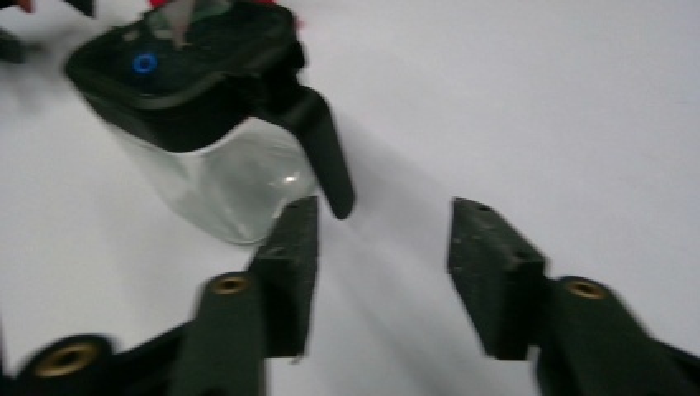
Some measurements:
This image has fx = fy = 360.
### How far is the spot at pixel (228, 51) away from the jar at (217, 141)? Round it.
3 cm

### Order the spot at pixel (345, 268) and the jar at (217, 141) by distance to the camera: which is closest?
The jar at (217, 141)

### The spot at pixel (167, 266) and the spot at pixel (484, 83): which one is nearer to the camera?
The spot at pixel (167, 266)

### As seen in the photo, which lies farther from the camera: the spot at pixel (228, 51) or the spot at pixel (695, 167)?
The spot at pixel (695, 167)

### How far does the camera sit from the spot at pixel (182, 225)? Round it.
19 cm

